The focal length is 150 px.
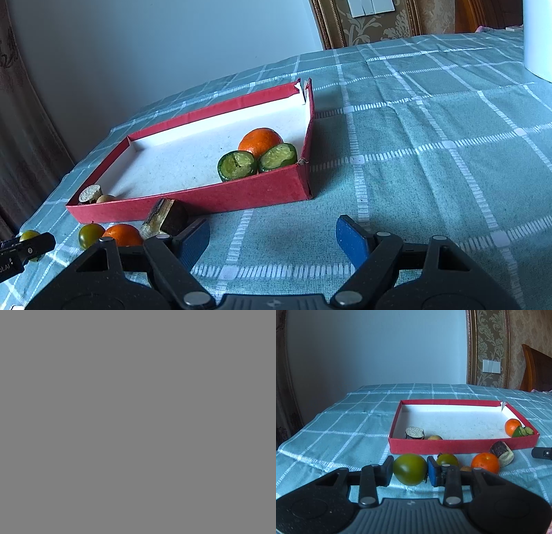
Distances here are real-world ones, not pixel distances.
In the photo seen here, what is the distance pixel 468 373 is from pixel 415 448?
81.0cm

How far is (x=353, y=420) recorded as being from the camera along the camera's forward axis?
369 millimetres

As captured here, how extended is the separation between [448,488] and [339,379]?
0.952 m

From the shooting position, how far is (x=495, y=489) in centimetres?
6.2

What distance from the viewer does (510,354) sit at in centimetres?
91.3

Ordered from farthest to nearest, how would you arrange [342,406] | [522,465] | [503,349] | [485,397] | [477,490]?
[503,349] > [485,397] > [342,406] > [522,465] > [477,490]

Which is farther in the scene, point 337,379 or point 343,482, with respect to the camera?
point 337,379

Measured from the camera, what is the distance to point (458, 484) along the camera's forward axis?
0.246ft

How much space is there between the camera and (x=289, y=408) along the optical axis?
73.9 centimetres

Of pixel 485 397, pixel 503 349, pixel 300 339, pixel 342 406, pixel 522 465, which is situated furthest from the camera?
pixel 503 349

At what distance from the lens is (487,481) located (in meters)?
0.080

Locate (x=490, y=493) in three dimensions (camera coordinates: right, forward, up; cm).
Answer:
(3.9, 6.0, -3.6)

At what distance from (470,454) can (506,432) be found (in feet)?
0.411

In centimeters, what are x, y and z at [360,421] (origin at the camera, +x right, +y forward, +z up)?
(-13.9, 36.2, 0.2)

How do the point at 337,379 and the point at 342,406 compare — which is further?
the point at 337,379

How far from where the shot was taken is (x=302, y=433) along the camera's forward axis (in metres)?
0.313

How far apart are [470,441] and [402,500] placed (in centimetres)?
18.8

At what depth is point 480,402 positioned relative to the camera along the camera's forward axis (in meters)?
0.390

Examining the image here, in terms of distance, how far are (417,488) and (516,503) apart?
15.1 centimetres

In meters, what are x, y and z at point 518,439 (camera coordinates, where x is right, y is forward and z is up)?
(0.196, 0.219, -0.032)

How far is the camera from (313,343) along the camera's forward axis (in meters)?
0.673

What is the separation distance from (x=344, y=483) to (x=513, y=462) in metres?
0.259

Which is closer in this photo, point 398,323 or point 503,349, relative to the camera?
point 398,323
